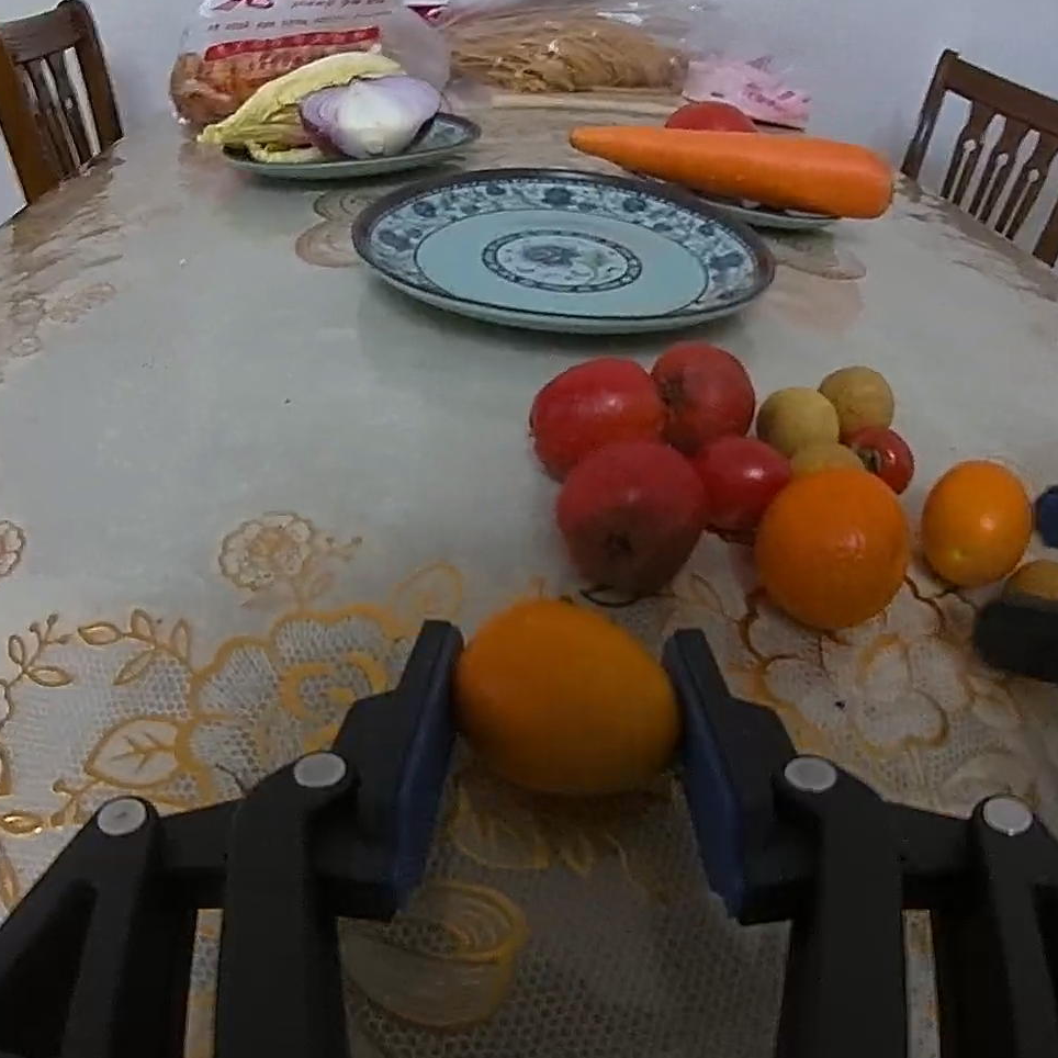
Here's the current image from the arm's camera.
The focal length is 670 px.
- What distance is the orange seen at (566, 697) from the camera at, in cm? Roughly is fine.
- 10 cm.
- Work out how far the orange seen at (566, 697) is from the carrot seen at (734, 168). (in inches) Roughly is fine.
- Looks like 13 in.
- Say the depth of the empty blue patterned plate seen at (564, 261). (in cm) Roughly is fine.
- 28 cm or so.
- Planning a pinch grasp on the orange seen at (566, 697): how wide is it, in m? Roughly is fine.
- Maybe 0.03 m.
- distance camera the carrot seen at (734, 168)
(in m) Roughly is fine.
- About 0.33 m.
